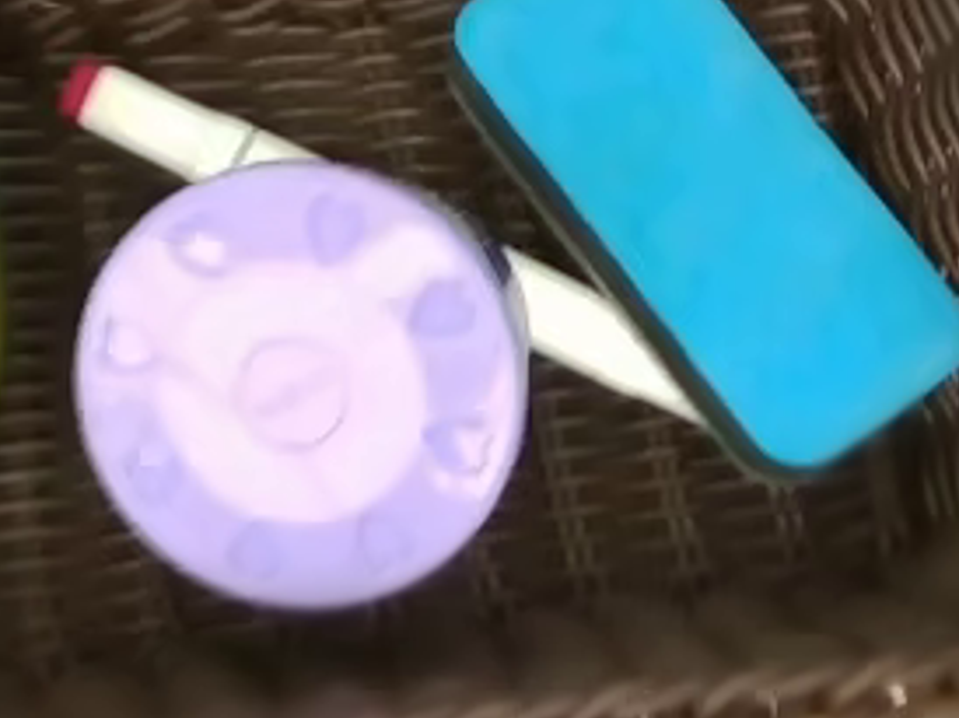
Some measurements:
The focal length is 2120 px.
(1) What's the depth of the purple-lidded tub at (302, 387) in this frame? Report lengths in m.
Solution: 0.356
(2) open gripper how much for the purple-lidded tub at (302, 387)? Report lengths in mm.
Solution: 78
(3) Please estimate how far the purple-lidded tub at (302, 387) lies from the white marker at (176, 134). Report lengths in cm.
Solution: 8.6
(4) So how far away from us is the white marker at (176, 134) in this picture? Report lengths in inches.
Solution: 16.5
